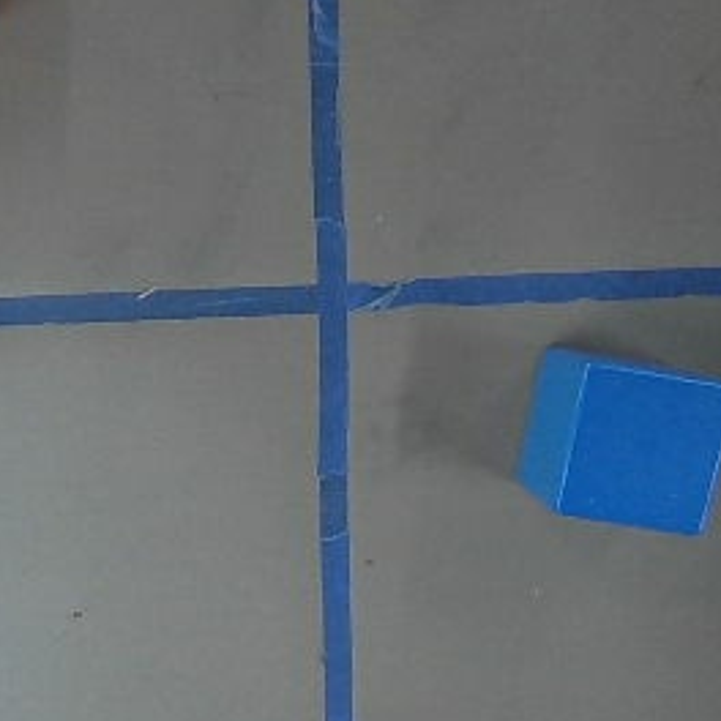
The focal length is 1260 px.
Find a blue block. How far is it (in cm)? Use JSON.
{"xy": [624, 438], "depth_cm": 39.3}
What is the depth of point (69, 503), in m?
0.447
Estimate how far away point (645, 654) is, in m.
0.459
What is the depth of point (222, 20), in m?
0.417
